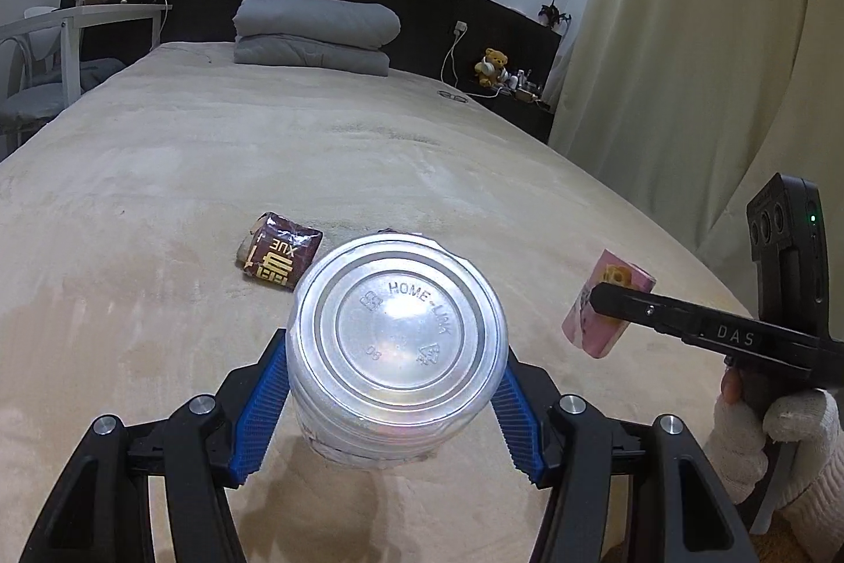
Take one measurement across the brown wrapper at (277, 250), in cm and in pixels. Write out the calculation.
Actual size ≈ 5.6 cm
Endpoints: (265, 281), (290, 220)
Size in the image = √((290 - 265)² + (281 - 220)²) = 66 px
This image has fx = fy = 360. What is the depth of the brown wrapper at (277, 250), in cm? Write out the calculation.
Depth = focal length · actual size / size in the image = 360 · 5.6 / 66 = 30.5 cm
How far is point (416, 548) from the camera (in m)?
0.15
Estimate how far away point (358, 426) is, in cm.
7.4
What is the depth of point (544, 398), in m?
0.08
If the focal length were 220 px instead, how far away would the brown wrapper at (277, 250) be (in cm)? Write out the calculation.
Depth = focal length · actual size / size in the image = 220 · 5.6 / 66 = 18.7 cm
